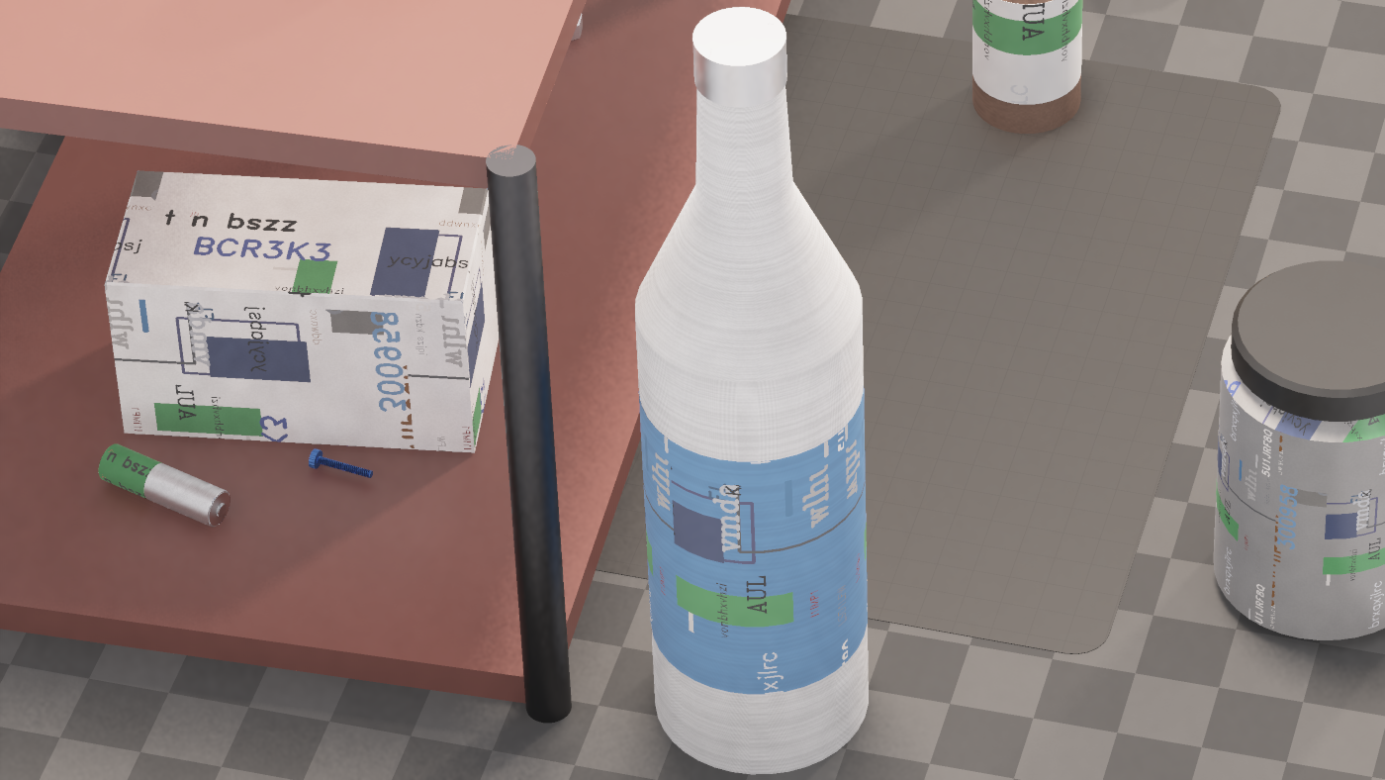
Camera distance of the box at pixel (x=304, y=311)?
about 6.8 feet
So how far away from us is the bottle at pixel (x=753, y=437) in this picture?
about 6.3 feet
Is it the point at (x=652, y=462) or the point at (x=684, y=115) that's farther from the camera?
the point at (x=684, y=115)
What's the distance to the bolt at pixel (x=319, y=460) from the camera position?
about 6.9 feet
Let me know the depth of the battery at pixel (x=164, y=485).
about 6.9 feet
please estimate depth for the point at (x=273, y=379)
about 6.9 feet
